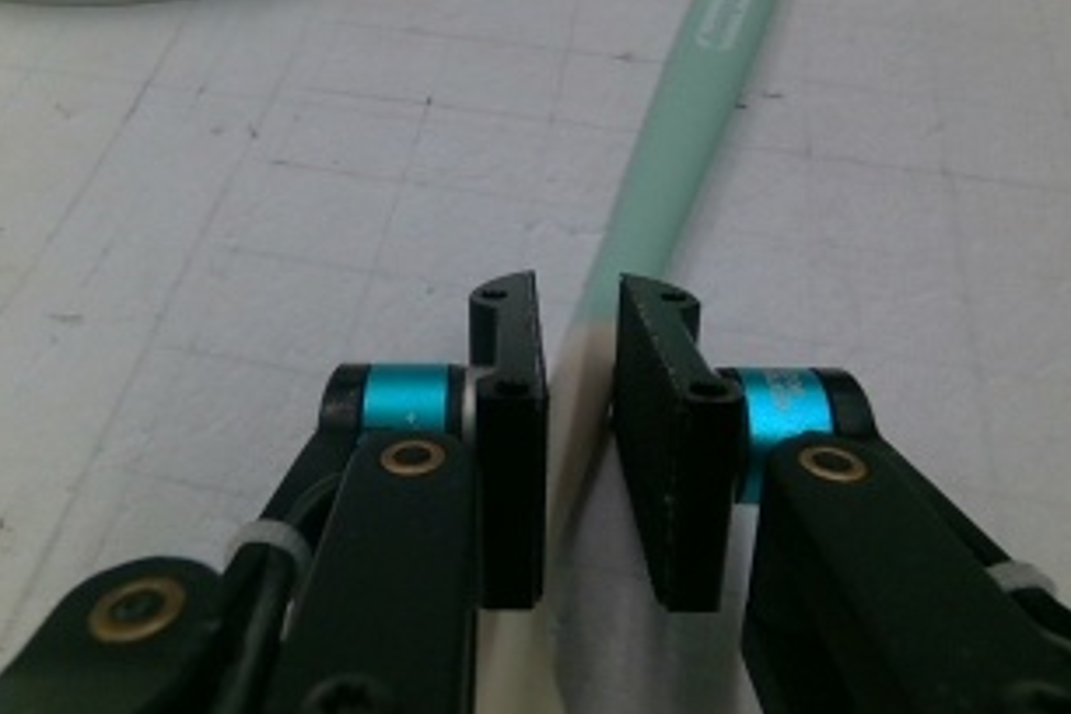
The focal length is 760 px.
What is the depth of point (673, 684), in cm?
9.5
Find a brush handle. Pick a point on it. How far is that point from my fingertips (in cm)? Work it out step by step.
Where the fingertips would meet: at (569, 354), depth ≈ 11.4 cm
Brush handle: at (712, 54), depth ≈ 14.8 cm
Ahead = object depth - fingertip depth = 14.8 - 11.4 = 3.4 cm
Right of the fingertips ≈ 3.1 cm
Down from the fingertips ≈ -5.6 cm
Total distance = √(ahead² + right² + down²) = √(3.4² + 3.1² + (-5.6)²) = 7.2 cm
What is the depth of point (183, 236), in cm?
13.1
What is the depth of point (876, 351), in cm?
11.9
